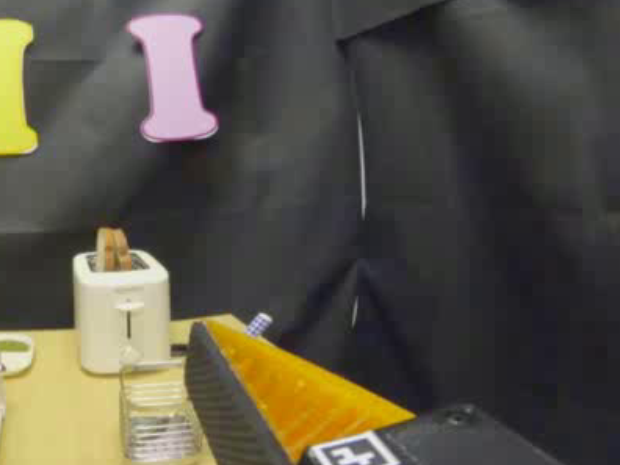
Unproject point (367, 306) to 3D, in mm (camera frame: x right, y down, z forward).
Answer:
(145, 194, 1169)

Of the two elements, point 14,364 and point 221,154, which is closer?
point 14,364

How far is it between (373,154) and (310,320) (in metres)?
0.436

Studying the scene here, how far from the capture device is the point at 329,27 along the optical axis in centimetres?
109.7

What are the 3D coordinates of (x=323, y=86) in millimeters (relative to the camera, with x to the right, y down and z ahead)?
(43, -359, 1095)

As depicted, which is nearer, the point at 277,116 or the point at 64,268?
the point at 64,268

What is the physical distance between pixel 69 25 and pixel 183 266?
2.010 feet

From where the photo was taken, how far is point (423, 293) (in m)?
1.022

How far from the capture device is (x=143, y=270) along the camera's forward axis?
641mm

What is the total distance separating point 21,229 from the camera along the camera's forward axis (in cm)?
81.7

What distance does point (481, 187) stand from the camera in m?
0.883

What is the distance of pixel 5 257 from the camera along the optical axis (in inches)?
31.73

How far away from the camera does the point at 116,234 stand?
27.17 inches

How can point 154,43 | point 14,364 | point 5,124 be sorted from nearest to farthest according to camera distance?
point 14,364
point 5,124
point 154,43

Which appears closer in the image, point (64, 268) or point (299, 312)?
point (64, 268)

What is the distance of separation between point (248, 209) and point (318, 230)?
0.172 meters

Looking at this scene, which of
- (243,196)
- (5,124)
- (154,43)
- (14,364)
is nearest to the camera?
(14,364)

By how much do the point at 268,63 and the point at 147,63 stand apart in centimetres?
27.4

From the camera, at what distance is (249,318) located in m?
1.098

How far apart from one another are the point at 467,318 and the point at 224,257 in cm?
53.4

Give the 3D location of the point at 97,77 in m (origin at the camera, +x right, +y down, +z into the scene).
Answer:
(-0.403, -0.347, 0.872)

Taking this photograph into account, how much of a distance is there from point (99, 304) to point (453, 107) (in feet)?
2.355

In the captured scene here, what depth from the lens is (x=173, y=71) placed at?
3.120 feet
